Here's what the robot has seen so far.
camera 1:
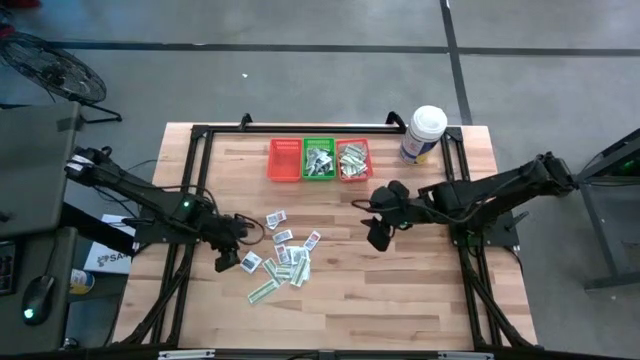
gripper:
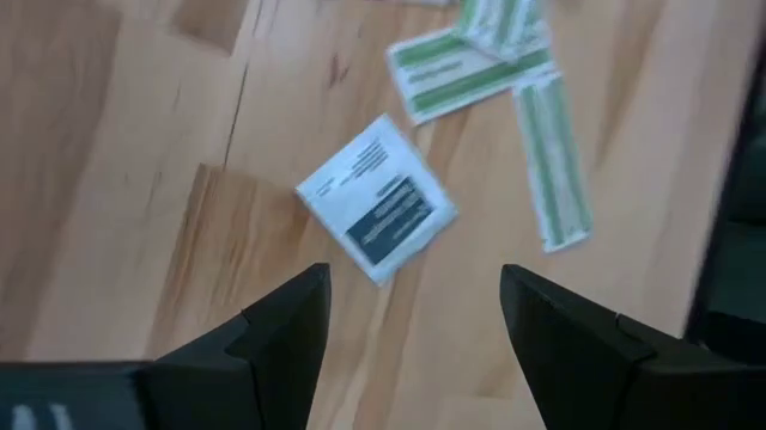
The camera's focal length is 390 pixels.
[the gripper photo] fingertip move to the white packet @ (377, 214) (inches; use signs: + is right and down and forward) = (-0.5, 0.0, 2.3)
